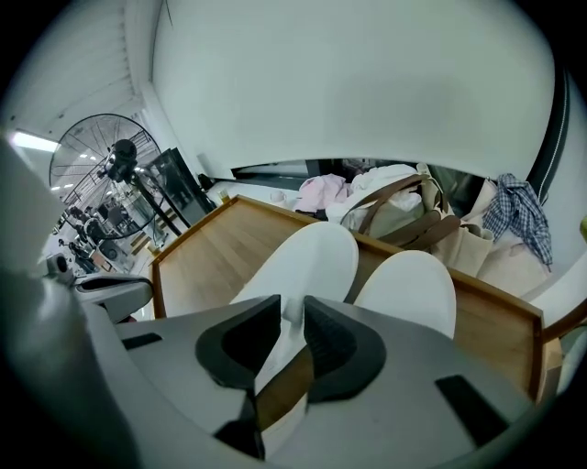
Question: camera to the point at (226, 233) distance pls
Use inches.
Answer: ~10.6 inches

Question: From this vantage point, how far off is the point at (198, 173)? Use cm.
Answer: ~160.8 centimetres

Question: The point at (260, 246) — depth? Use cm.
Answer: ~22.1 centimetres

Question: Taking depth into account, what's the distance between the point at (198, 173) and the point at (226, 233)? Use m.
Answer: ~1.963 metres

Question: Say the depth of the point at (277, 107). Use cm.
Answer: ~46.5 centimetres

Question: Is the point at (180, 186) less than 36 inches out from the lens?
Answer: no

